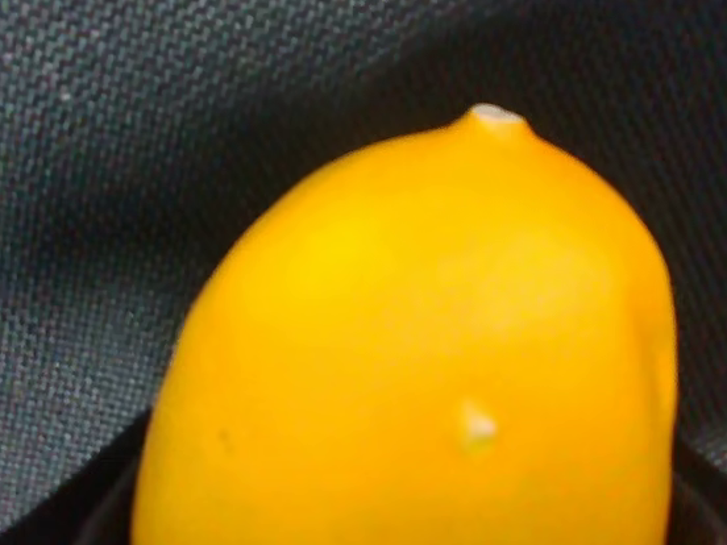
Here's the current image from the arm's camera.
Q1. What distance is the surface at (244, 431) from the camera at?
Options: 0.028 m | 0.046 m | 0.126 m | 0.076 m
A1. 0.076 m

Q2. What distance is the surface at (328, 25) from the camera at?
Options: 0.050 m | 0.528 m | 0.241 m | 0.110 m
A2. 0.110 m

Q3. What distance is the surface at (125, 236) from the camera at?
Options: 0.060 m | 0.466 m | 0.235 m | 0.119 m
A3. 0.119 m

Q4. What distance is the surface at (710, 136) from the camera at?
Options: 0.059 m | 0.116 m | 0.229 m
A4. 0.116 m

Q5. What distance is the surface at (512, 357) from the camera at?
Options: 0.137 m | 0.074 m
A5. 0.074 m

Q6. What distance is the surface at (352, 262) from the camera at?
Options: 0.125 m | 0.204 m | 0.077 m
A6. 0.077 m

